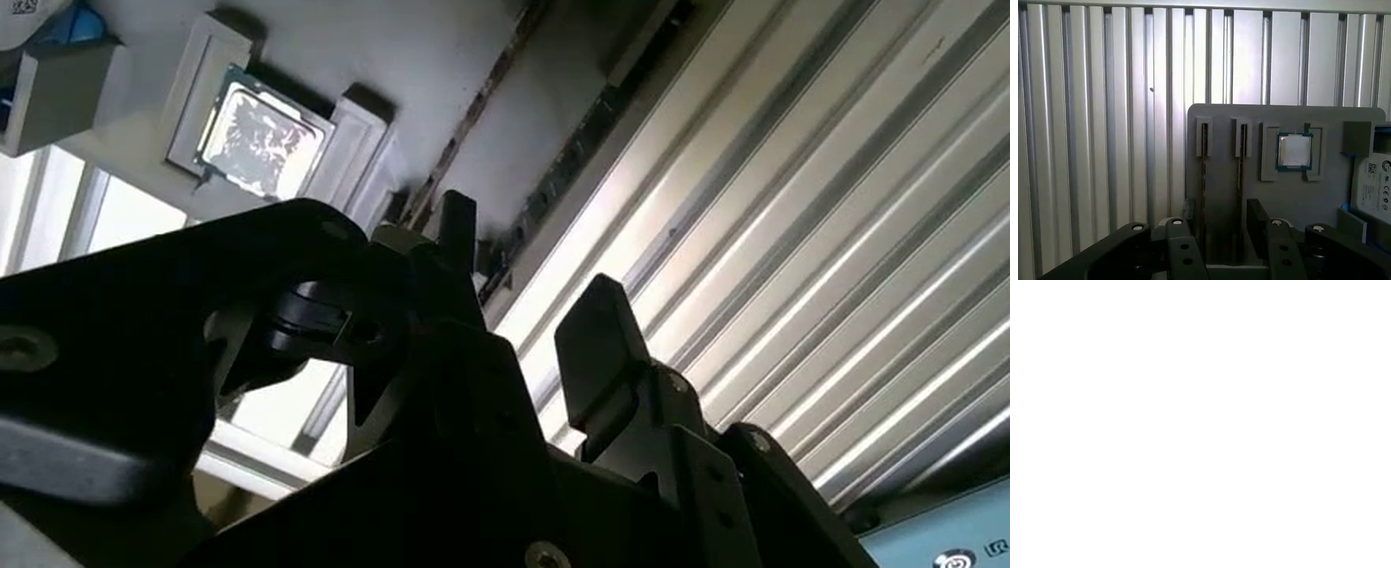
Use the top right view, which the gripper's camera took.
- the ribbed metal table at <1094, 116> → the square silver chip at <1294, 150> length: 0.201 meters
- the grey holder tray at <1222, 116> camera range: 0.227 meters
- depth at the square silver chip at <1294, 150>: 0.223 meters
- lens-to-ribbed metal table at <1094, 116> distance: 0.232 meters
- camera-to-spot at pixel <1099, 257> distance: 0.081 meters
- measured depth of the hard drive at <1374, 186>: 0.208 meters
